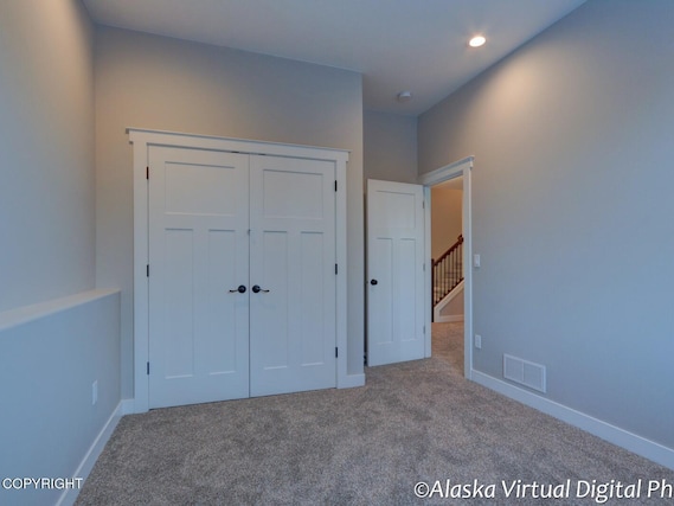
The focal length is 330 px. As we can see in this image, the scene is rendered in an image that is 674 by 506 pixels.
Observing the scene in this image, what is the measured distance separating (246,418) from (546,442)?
2.07m

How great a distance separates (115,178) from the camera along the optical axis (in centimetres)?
252

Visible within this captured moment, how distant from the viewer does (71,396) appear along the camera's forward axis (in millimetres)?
1651

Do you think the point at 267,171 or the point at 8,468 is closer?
the point at 8,468

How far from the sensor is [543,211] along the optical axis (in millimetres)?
2630

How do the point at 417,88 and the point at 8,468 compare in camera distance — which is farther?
the point at 417,88

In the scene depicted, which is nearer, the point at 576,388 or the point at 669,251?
the point at 669,251

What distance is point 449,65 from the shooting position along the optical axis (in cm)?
309

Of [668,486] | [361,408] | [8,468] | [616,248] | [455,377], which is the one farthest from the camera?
[455,377]

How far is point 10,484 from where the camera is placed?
112cm

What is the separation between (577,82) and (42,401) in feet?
12.0

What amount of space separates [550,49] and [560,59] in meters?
0.15

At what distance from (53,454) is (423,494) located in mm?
1752

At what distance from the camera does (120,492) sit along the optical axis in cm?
166

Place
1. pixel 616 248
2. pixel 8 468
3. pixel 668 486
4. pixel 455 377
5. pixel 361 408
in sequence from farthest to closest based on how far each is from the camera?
pixel 455 377
pixel 361 408
pixel 616 248
pixel 668 486
pixel 8 468

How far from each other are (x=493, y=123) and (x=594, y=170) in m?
1.06

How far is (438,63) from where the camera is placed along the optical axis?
10.00 feet

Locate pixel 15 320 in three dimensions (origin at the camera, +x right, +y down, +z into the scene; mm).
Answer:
(-1197, 252, 1203)

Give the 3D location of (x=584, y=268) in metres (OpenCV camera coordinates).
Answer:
(1.76, 0.11, 2.34)

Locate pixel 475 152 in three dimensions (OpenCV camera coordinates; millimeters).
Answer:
(1384, -1006, 3274)

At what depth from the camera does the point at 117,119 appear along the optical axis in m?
2.54

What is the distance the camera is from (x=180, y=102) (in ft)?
8.80

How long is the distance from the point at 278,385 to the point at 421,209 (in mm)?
2560
